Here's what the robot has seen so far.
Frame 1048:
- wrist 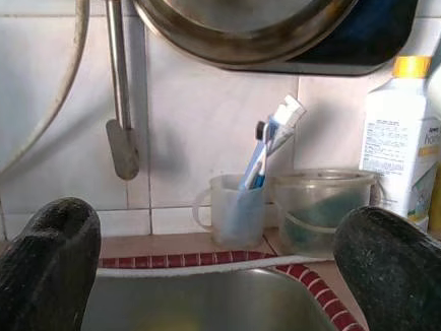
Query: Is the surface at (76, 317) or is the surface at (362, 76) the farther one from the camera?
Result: The surface at (362, 76)
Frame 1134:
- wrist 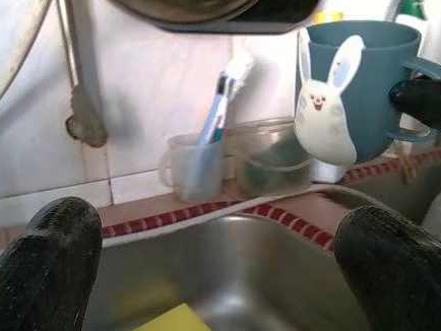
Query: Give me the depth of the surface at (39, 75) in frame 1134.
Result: ~45.1 centimetres
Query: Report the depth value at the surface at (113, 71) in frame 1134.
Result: ~49.5 centimetres
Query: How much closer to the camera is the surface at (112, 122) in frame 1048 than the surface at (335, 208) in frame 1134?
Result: 8.0 centimetres
